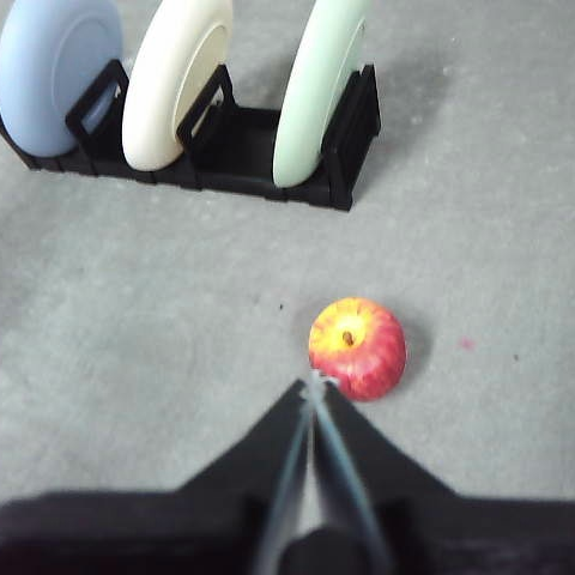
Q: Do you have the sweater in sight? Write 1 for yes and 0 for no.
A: 0
Q: Give a pixel on the yellow plate, and its distance along the optical axis in cm. Not visible? Then just say "none".
A: <175, 82>, 44.8 centimeters
Q: At which pixel can you see a red apple, and how far away, in cm? Not visible? Then just say "none".
A: <357, 347>, 37.2 centimeters
